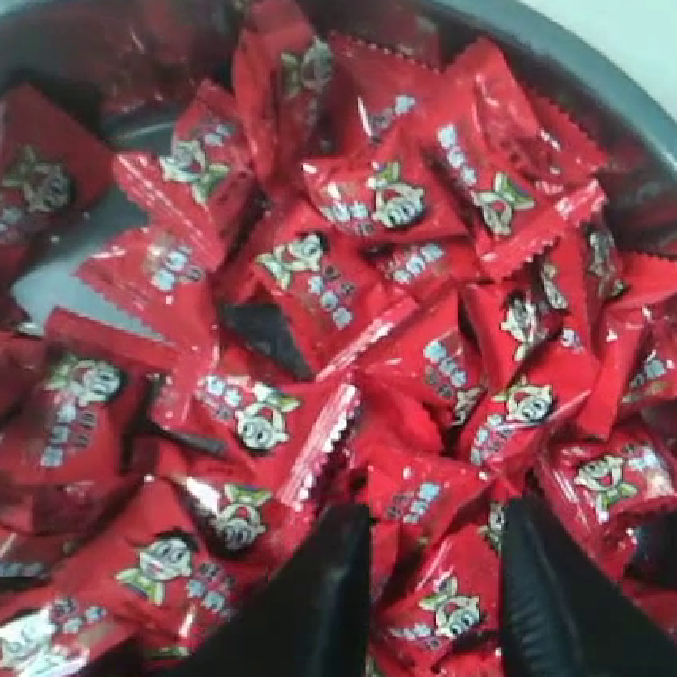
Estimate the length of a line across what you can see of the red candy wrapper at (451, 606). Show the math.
True span ≈ 2.0 cm
Edge pixels: (417, 573), (476, 631)
Apparent span = sqrt((476 - 417)^2 + (631 - 573)^2) = 83 px
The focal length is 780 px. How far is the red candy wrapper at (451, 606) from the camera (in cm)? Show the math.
Depth = focal length * true span / apparent span = 780 * 2.0 / 83 = 18.8 cm
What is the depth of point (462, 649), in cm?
19.0
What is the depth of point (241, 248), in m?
0.17
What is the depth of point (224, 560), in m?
0.17
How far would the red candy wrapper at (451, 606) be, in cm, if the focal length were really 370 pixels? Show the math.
Depth = focal length * true span / apparent span = 370 * 2.0 / 83 = 8.9 cm
